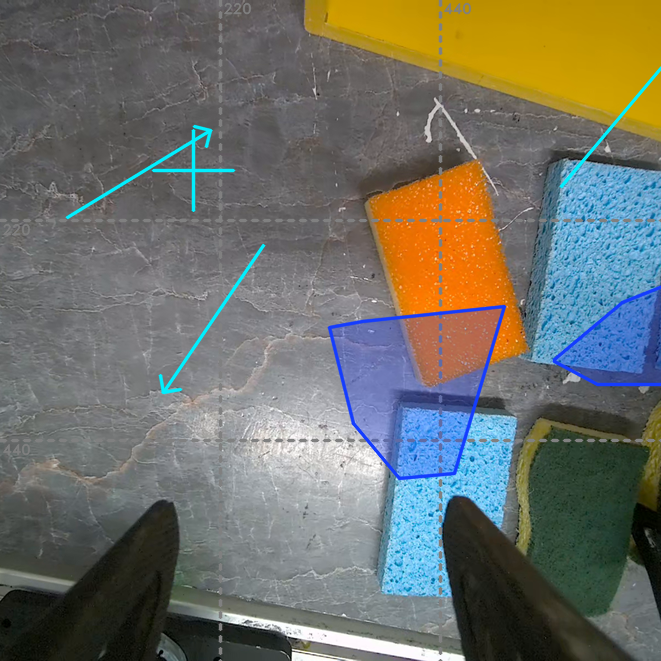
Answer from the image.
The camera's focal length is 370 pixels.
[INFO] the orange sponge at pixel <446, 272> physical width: 7.0 cm
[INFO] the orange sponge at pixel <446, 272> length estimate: 11.1 cm
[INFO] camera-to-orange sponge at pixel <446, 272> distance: 22.3 cm
